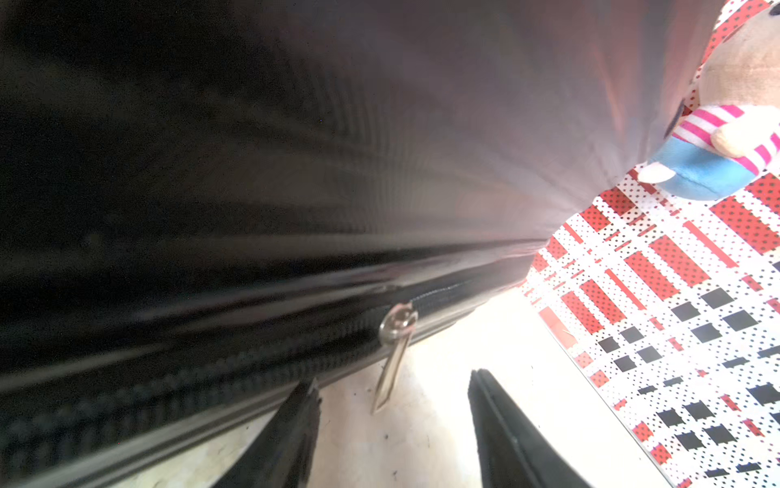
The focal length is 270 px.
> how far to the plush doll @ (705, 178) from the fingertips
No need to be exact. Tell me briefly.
About 35 cm straight-line.
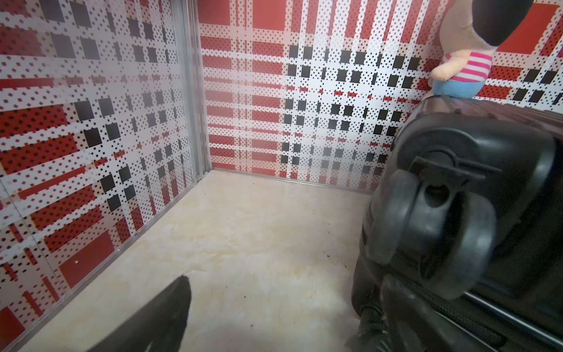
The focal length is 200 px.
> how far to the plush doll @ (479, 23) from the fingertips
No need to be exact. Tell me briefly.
About 43 cm straight-line.
